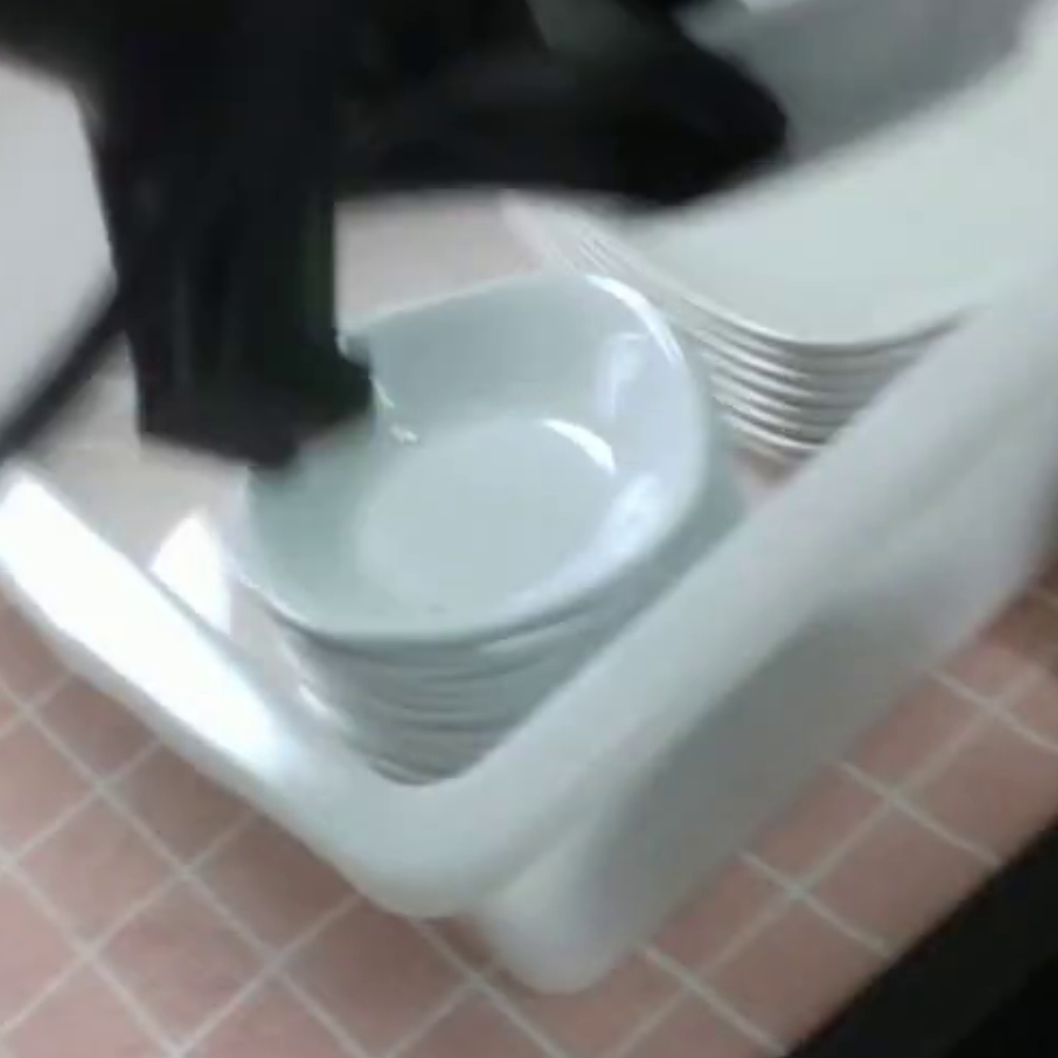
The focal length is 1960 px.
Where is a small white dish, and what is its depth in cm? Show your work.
Location: (486, 506)
Endpoints: (228, 539), (703, 397)
Apparent size = √((703 − 228)² + (539 − 397)²) = 496 px
Actual size ≈ 12.2 cm
Distance = focal length × actual size / apparent size = 1960 × 12.2 / 496 = 48.2 cm
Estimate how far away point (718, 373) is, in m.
0.575
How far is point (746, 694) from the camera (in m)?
0.478
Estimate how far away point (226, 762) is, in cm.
43.7
